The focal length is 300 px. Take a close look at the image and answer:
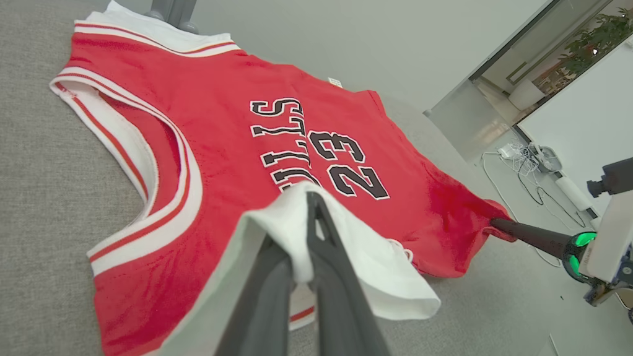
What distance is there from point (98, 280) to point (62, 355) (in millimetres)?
34

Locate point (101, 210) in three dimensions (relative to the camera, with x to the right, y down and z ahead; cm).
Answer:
(-12.1, 1.8, 16.0)

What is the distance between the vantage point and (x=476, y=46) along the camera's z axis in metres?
1.024

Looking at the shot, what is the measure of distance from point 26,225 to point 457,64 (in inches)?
46.88

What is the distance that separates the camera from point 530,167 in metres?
2.700

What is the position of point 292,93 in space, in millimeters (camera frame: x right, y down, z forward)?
(-26, -91, 327)

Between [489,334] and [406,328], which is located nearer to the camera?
[406,328]

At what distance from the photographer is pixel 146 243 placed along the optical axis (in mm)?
152

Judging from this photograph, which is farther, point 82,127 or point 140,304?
point 82,127

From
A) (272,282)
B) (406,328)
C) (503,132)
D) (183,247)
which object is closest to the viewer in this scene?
(272,282)

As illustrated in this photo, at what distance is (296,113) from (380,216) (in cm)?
13.4

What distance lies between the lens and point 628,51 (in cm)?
277.3

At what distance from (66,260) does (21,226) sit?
2.8 cm

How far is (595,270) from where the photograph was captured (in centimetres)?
26.8

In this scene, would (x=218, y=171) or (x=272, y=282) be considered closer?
(x=272, y=282)

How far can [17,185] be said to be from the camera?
0.142m

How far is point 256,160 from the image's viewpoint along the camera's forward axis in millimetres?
249

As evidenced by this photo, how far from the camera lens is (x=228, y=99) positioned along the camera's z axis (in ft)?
0.908

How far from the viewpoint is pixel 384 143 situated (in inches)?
16.76

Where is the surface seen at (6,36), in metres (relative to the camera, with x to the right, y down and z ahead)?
(-0.220, -0.101, 0.191)

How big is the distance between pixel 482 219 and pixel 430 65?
78.4 cm

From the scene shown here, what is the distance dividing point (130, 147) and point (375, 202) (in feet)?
0.748

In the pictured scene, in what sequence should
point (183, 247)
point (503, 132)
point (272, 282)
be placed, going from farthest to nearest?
point (503, 132) → point (183, 247) → point (272, 282)
